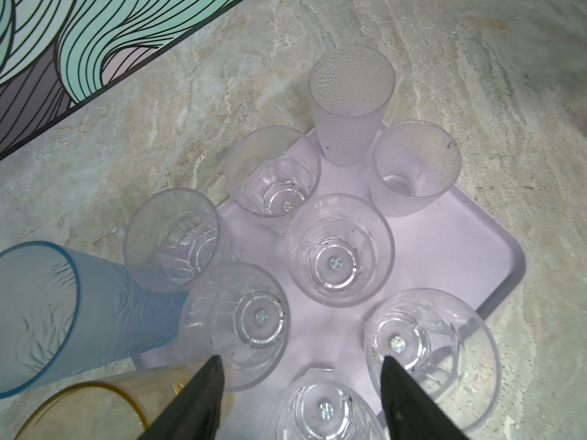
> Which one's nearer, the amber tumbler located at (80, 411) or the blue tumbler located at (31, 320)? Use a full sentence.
Of the amber tumbler located at (80, 411) and the blue tumbler located at (31, 320), the lower depth value goes to the amber tumbler.
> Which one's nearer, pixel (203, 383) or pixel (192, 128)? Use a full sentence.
Of pixel (203, 383) and pixel (192, 128), the lower depth value goes to pixel (203, 383).
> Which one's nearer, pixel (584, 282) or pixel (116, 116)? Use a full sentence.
Of pixel (584, 282) and pixel (116, 116), the lower depth value goes to pixel (584, 282).
